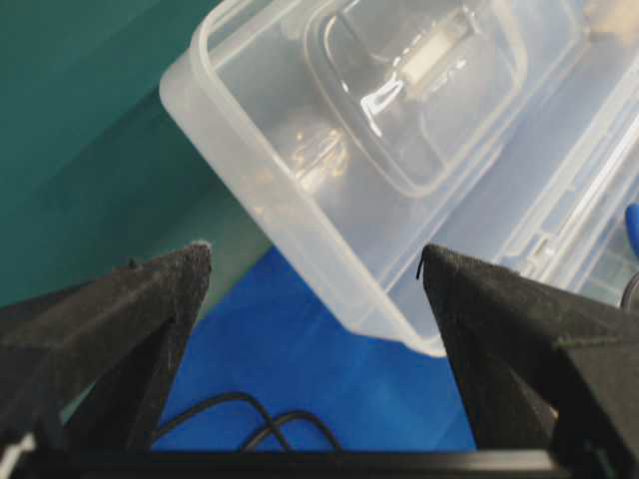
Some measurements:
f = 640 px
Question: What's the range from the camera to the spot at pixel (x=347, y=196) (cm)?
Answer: It's about 37.8cm away.

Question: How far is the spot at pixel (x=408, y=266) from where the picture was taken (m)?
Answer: 0.380m, roughly.

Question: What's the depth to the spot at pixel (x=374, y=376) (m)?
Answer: It's roughly 0.352m from the lens.

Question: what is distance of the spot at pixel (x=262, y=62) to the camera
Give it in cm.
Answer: 33.0cm.

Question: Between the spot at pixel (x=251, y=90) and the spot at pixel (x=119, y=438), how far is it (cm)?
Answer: Roughly 24.0cm.

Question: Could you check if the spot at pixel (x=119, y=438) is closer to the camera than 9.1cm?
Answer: nope

